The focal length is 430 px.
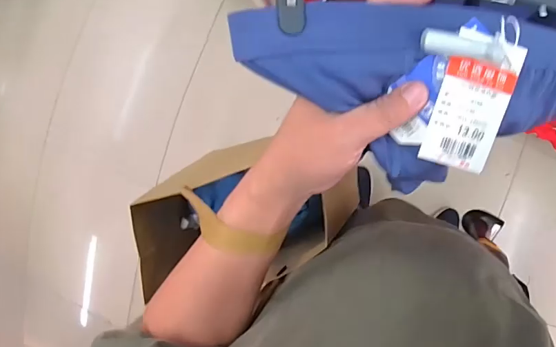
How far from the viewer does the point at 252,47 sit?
22.9cm

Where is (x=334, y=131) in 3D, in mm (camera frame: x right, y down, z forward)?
(34, -26, 259)

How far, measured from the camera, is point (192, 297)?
1.036 feet

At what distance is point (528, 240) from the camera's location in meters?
1.376

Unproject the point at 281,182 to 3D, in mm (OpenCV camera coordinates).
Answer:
(3, 6, 286)

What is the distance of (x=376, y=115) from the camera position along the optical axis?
0.254 meters

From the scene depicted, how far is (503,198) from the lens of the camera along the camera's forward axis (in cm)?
137.2

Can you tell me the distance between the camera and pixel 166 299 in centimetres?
32.7

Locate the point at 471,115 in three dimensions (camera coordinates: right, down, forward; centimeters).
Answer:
(12.1, -3.9, 24.8)

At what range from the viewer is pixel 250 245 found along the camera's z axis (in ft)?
1.018

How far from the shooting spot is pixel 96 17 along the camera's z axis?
1.484 m

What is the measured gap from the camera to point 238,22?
227mm
